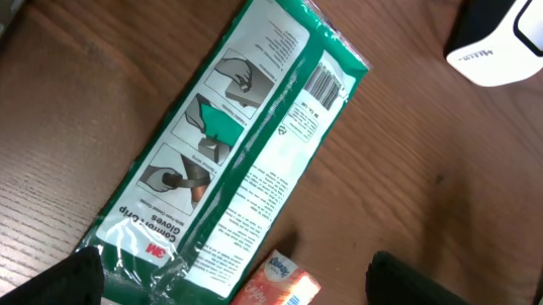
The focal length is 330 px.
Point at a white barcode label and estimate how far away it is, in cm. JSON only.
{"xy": [323, 85], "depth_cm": 30.7}
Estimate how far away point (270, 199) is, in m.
0.297
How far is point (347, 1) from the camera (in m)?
0.327
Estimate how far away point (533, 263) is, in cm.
49.0
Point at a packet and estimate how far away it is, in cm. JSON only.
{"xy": [188, 215], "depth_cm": 26.7}
